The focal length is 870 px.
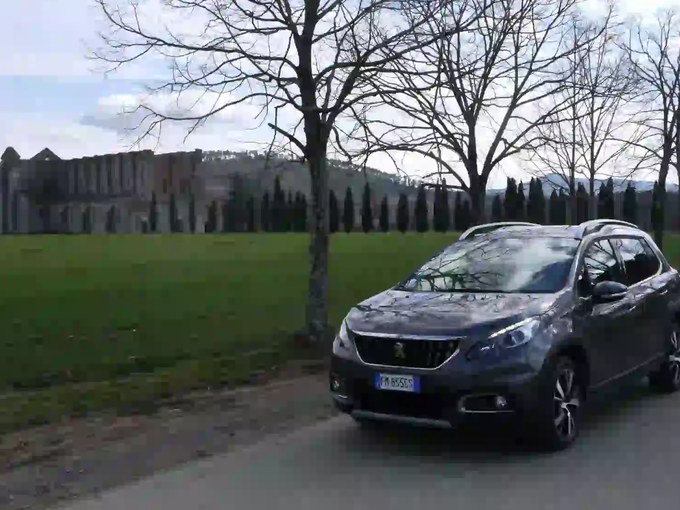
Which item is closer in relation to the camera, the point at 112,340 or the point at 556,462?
the point at 556,462

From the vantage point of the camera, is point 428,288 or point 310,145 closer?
point 428,288

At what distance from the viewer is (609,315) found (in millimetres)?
7397

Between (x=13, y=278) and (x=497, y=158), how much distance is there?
22.7 metres

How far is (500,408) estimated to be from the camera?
6.16 metres

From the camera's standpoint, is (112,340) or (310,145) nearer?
(310,145)

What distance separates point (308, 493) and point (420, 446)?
1456mm

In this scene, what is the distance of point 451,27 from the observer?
1358cm

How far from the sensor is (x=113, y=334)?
15.3 meters

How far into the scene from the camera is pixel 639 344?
8.01m

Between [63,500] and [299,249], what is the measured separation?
53.7 meters

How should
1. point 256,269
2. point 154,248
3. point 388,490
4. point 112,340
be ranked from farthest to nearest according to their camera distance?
point 154,248, point 256,269, point 112,340, point 388,490

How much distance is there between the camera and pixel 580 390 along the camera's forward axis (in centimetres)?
690

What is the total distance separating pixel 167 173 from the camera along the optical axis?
17.7m

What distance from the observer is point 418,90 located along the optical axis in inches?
441

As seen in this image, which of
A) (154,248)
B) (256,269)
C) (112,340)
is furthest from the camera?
(154,248)

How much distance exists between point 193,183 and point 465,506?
20.9m

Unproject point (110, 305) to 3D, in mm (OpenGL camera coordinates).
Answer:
(-5544, -1220, -20938)

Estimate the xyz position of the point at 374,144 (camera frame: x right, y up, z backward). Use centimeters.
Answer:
(52, 166, -1306)

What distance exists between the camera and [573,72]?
15.3 meters

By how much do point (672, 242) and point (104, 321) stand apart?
185ft

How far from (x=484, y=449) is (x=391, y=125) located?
32.4 ft

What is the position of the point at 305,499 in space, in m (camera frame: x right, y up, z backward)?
(-0.22, -1.55, -5.51)
